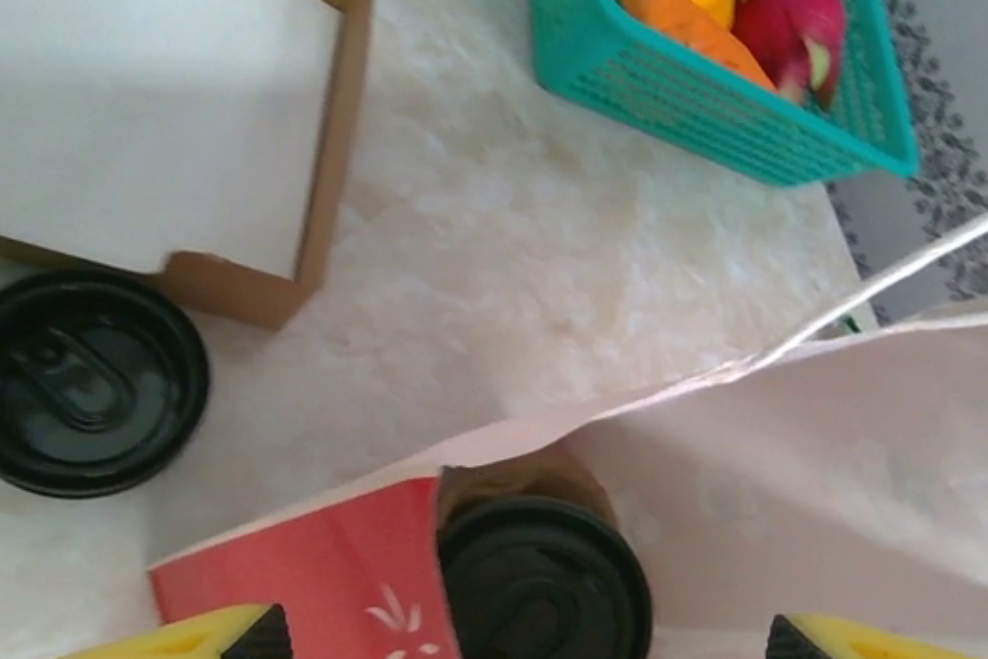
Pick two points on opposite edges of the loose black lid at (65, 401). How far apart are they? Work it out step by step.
Physical size ≈ 9.0 cm
Opposite edges: (23, 487), (128, 277)
Size in the image = √((128 - 23)² + (487 - 277)²) = 235 px
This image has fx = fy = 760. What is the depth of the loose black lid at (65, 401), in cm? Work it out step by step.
Depth = focal length · physical size / size in the image = 760 · 9.0 / 235 = 29.1 cm
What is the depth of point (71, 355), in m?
0.299
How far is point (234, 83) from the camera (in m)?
0.384
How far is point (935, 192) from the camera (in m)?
0.731
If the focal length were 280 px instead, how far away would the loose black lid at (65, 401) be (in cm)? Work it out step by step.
Depth = focal length · physical size / size in the image = 280 · 9.0 / 235 = 10.7 cm
